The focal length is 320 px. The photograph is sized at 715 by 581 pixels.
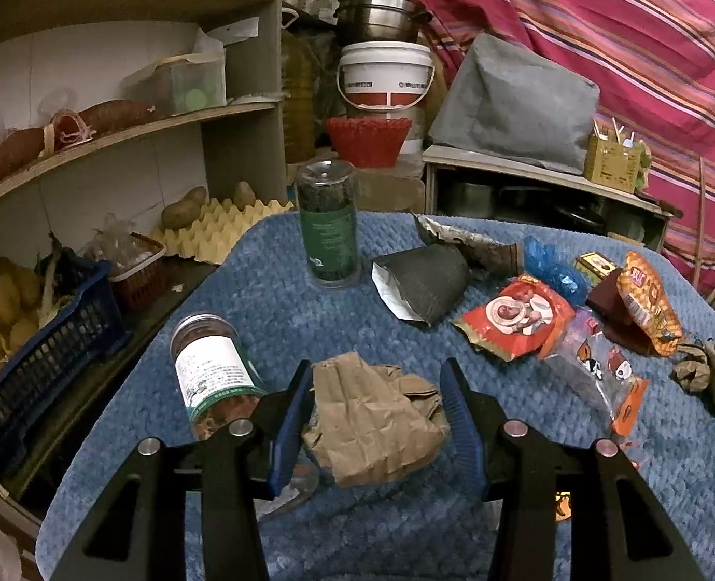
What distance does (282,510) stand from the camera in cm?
14.9

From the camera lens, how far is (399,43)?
2.375 feet

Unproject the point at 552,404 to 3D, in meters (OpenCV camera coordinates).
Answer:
(0.147, 0.087, 0.200)

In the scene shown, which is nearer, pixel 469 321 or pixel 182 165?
pixel 469 321

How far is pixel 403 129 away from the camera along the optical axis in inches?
28.91

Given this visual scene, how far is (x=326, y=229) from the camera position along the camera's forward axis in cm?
28.9

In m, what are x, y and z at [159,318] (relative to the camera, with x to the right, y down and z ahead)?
(-0.328, 0.046, 0.456)

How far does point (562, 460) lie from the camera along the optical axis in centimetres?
6.0

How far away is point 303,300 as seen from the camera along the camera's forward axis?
32.0cm

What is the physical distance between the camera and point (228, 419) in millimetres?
155

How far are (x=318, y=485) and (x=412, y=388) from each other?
0.11m

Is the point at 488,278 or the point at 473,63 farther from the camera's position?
the point at 473,63

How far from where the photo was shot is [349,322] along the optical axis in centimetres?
29.1

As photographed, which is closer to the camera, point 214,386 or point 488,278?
point 214,386

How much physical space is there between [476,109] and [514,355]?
0.84 m

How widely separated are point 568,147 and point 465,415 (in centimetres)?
89.6

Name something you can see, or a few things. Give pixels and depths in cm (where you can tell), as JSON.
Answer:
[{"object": "crumpled brown paper bag", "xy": [371, 419], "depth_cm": 8.8}, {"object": "blue tablecloth", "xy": [284, 296], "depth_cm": 32.6}, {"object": "tall green jar", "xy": [327, 223], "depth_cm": 28.4}, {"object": "dark pouch", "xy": [423, 285], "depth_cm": 27.5}, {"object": "potato crate", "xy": [40, 342]}]

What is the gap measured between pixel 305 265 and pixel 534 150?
740 millimetres
